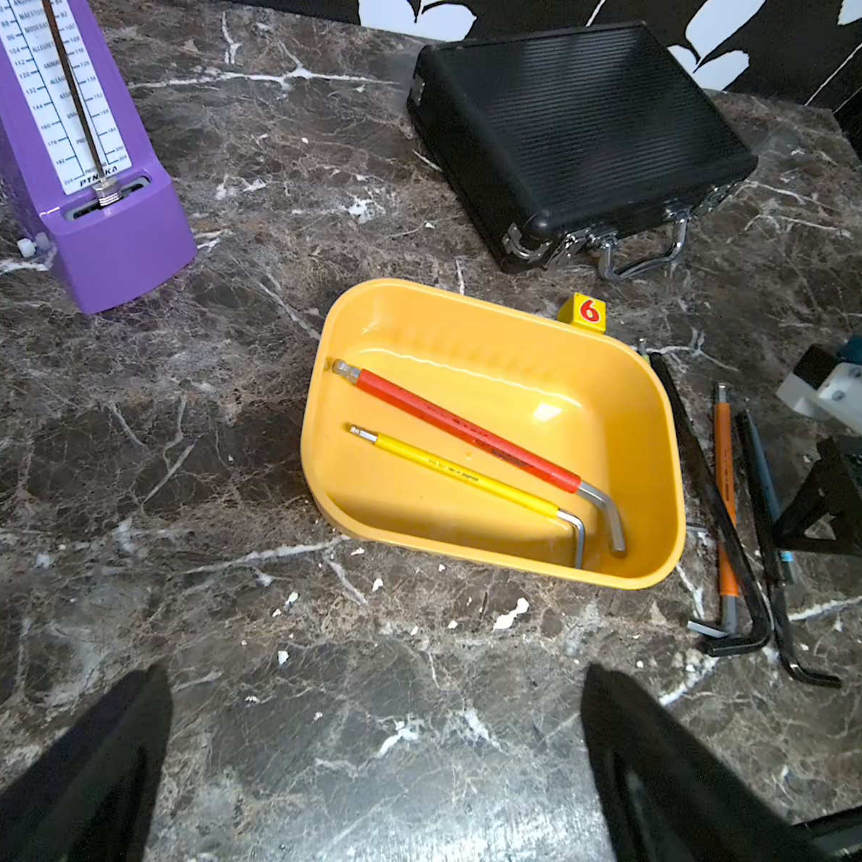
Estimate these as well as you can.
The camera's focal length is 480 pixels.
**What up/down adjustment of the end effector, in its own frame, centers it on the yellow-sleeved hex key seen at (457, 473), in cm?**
Down by 9.4 centimeters

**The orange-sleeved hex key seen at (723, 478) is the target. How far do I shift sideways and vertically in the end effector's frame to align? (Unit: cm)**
Right by 27.2 centimeters, down by 12.4 centimeters

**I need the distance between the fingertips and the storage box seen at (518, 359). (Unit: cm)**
30.0 centimeters

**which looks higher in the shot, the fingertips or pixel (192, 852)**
The fingertips

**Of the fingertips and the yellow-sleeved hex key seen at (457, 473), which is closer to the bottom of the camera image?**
The fingertips

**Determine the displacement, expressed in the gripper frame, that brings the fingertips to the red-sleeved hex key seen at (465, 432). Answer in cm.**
Right by 5.8 centimeters, down by 7.3 centimeters, forward by 23.8 centimeters

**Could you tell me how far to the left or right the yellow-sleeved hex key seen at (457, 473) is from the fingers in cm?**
Right by 5.2 centimeters

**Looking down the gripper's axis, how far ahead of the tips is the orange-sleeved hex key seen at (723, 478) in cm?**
26.0 centimeters

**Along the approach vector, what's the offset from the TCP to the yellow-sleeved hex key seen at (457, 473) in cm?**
22.1 centimeters

